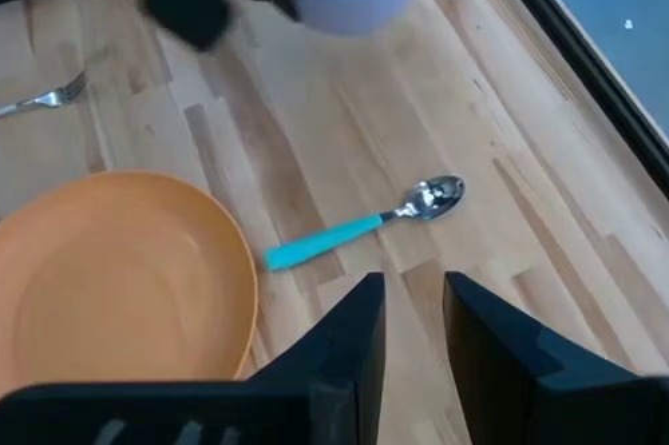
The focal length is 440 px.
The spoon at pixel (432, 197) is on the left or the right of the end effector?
right
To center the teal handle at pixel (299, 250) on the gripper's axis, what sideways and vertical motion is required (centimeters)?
left by 8.1 centimetres, then down by 11.0 centimetres
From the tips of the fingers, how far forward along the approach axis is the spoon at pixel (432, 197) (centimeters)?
roughly 30.2 centimetres
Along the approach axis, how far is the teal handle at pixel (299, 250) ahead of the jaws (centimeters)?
roughly 25.7 centimetres
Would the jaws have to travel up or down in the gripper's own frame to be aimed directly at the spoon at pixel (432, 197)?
down
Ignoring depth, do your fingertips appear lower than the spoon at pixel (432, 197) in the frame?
yes
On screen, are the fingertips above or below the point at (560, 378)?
above
